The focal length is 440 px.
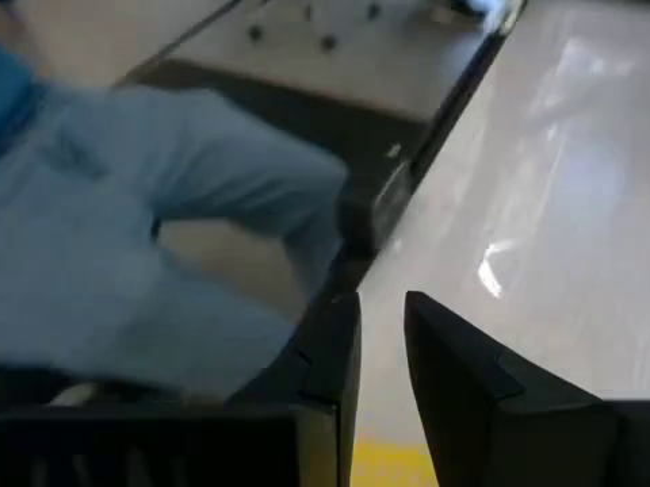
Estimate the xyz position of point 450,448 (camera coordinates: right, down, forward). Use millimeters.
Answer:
(22, 36, 77)

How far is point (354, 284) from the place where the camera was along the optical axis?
27.6cm

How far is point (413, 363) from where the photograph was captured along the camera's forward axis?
0.10m

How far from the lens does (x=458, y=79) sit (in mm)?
407

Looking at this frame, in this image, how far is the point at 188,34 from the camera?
92.19 inches

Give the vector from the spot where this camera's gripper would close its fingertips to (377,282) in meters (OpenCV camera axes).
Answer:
(0.016, 0.006, 0.168)

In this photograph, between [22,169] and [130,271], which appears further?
[22,169]

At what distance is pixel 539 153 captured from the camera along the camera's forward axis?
33.2cm

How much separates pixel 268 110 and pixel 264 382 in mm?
1767

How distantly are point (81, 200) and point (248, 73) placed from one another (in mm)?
1946

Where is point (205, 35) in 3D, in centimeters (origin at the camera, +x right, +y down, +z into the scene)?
(-61.7, -107.8, 231.7)

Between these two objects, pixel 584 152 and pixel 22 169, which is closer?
pixel 22 169

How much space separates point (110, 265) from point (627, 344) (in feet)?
0.93

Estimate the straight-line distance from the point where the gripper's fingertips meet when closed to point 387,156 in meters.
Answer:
0.18

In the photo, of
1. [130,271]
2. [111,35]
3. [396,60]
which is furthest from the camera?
[111,35]

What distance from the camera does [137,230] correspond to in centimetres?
25.9

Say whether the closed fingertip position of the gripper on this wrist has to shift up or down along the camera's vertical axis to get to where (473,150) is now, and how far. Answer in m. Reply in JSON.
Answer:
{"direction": "up", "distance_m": 0.092}

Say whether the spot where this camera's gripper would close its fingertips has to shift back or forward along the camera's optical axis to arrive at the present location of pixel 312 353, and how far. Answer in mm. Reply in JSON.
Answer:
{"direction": "back", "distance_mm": 36}

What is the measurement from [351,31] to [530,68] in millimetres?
1964

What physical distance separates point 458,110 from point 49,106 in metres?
0.33

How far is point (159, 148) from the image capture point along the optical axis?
1.111 feet

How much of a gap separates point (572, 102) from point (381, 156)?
8.43 inches

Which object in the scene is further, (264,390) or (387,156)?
(387,156)

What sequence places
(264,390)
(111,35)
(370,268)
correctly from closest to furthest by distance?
1. (264,390)
2. (370,268)
3. (111,35)

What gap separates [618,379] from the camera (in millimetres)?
224

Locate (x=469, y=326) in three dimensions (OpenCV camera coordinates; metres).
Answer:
(0.028, 0.016, 0.084)

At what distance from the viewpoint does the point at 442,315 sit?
9.0 centimetres
